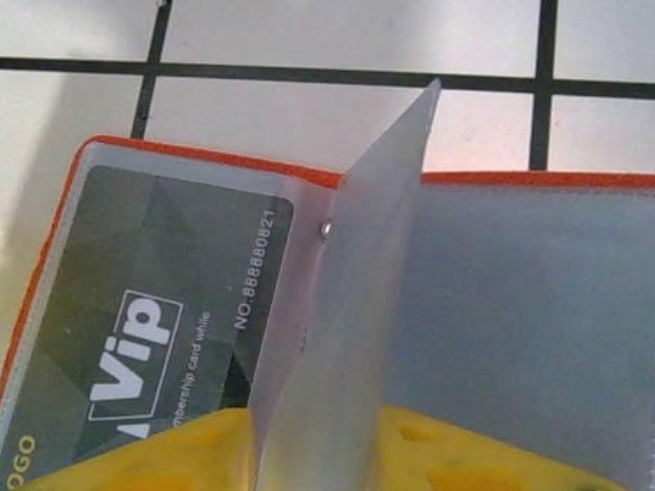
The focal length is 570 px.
**Question:** How far is it, along the gripper's heading, from the fingertips to the dark grey VIP card at pixel (x=157, y=311)? I need it in millimetres. A rough figure will do. Don't use digits.
**Answer:** thirty-eight millimetres

**Question:** left/right distance from the fingertips to the dark grey VIP card at pixel (x=157, y=311)
I need it in millimetres. A rough figure will do. Don't use digits.
**Answer:** thirty-three millimetres to the left

